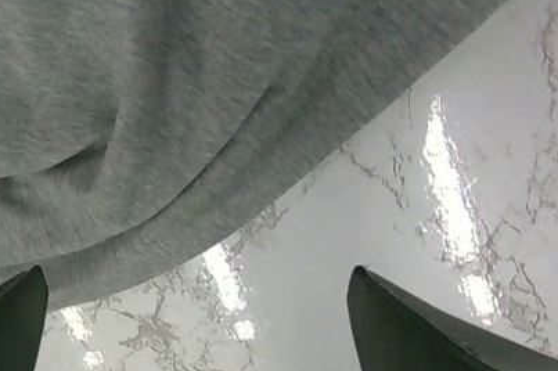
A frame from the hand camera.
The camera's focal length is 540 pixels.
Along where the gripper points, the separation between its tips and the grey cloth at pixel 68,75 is 11.7 cm.
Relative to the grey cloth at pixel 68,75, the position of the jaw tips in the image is lower.
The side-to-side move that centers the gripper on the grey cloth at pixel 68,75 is 5.5 cm left.
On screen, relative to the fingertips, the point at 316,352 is lower.
